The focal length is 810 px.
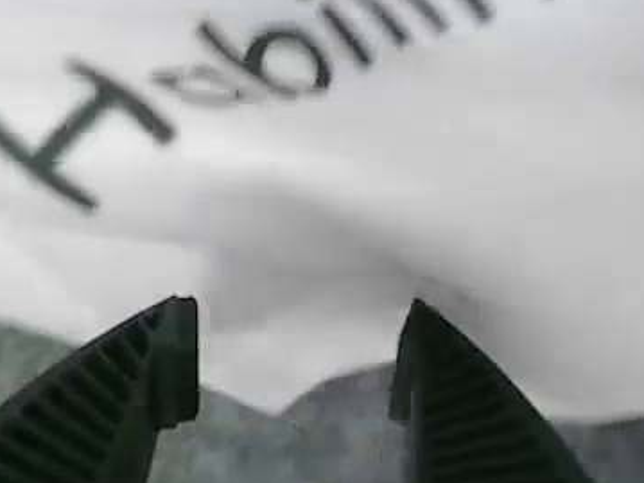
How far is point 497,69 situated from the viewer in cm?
12.7

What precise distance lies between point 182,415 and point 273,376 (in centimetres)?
4.1

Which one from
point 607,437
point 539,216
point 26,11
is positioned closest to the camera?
point 26,11

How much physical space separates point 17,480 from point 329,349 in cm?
7.9

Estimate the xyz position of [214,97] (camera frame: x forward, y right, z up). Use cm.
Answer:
(12.9, -1.7, 2.3)

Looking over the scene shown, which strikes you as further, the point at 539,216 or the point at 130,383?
the point at 539,216

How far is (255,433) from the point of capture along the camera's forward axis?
173mm

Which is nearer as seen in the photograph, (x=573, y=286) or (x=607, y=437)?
(x=573, y=286)

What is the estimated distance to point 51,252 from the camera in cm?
14.6

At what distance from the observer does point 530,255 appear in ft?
0.479

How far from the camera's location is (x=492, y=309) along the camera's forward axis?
0.153 metres

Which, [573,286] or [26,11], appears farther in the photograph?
[573,286]

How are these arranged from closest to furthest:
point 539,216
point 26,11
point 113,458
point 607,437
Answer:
point 113,458 < point 26,11 < point 539,216 < point 607,437

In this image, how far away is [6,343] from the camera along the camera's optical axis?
159mm

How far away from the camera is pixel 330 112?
0.131 metres

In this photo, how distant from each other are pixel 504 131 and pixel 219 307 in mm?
61

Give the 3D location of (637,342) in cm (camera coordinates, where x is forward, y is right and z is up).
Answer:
(15.7, 5.8, -1.8)

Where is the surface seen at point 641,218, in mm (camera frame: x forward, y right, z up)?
(142, 54, 4)

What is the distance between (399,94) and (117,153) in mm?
48

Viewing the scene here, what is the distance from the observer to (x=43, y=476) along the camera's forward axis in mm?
91

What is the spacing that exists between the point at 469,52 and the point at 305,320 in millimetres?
59

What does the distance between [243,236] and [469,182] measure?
4.0 cm

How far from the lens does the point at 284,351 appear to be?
6.27 inches
